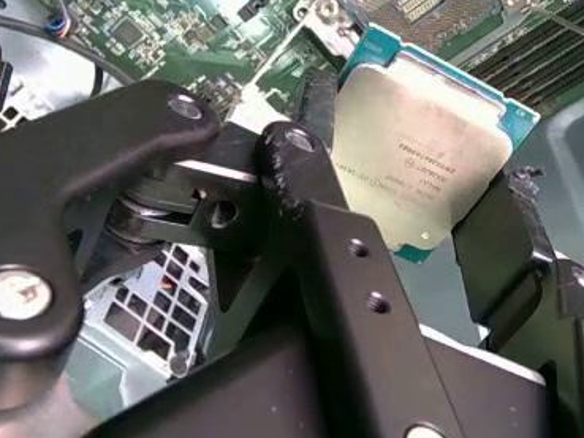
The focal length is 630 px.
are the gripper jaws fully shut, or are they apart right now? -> They're partly open, with the jaws apart around an item.
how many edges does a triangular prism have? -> A triangular prism has 9 edges.
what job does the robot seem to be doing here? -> Handling a CPU for computer assembly or disassembly.
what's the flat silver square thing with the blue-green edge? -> It's a computer processor (CPU).
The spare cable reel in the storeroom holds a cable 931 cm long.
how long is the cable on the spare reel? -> The cable is 931 cm long.
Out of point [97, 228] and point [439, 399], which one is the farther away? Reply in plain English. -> Probably point [97, 228].
